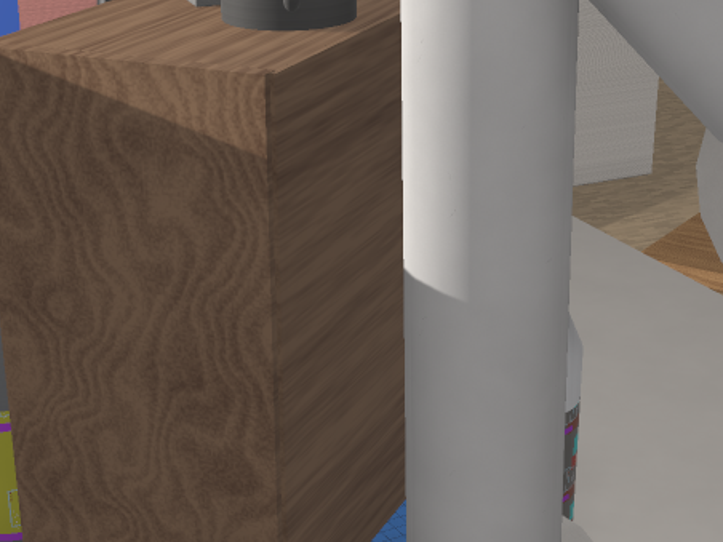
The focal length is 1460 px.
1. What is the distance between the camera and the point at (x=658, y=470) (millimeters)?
1199 millimetres.
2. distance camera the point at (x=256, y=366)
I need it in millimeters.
907 millimetres.
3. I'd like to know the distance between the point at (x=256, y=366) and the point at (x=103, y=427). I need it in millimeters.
137 millimetres.
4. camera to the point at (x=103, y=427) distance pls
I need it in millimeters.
977 millimetres.
